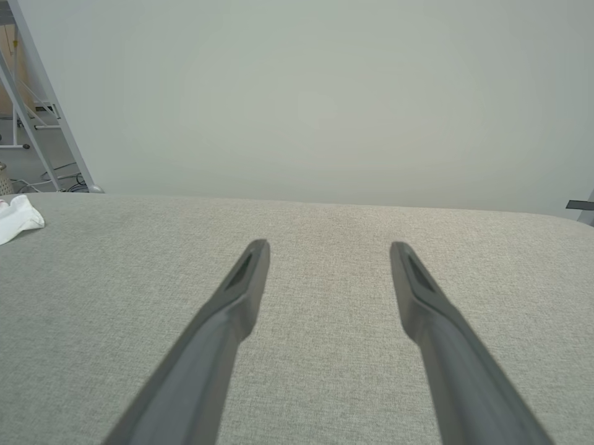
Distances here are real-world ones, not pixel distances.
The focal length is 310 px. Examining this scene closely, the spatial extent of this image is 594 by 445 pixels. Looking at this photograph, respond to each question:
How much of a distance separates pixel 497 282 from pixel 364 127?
389 mm

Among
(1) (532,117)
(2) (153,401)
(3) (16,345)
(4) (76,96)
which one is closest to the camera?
(2) (153,401)

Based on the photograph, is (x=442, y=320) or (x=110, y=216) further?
(x=110, y=216)

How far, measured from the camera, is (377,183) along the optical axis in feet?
2.104

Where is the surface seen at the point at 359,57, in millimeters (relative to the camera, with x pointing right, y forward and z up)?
(110, 520, 291)

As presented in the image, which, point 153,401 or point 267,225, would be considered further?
point 267,225

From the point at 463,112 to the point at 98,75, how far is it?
744 mm

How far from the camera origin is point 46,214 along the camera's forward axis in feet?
1.514

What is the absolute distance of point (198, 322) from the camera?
0.075 metres

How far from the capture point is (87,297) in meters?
0.304

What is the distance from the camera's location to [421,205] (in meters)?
0.645

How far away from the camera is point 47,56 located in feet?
2.162

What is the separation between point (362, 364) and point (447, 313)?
177 mm

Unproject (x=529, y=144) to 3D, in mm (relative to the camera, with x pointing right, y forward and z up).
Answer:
(436, 529, 147)

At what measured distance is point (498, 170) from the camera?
0.567 meters

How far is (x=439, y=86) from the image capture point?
51.5cm

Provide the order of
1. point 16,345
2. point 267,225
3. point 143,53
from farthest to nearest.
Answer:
point 143,53 → point 267,225 → point 16,345

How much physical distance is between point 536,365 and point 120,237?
45.0 cm

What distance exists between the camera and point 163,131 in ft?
2.274

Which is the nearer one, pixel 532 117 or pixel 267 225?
pixel 267 225

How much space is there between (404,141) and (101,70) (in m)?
0.642

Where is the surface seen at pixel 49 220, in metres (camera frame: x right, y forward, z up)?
(-0.349, 0.443, 0.002)

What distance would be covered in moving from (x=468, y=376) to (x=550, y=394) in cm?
22.4
